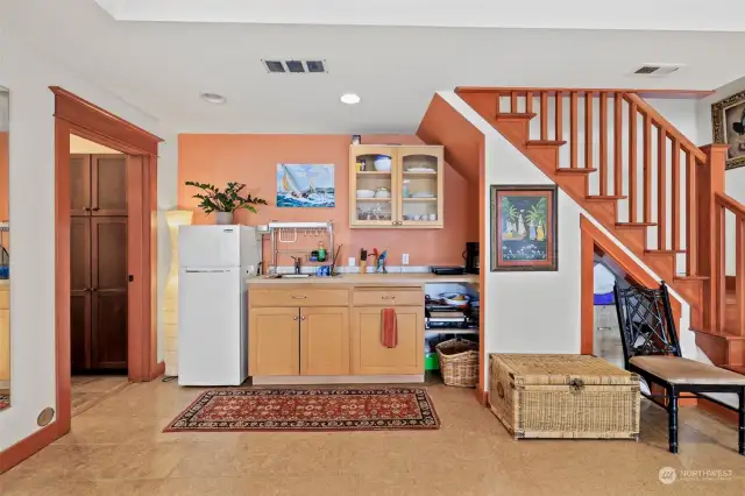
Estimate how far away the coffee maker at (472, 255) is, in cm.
387.9
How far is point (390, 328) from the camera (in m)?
3.525
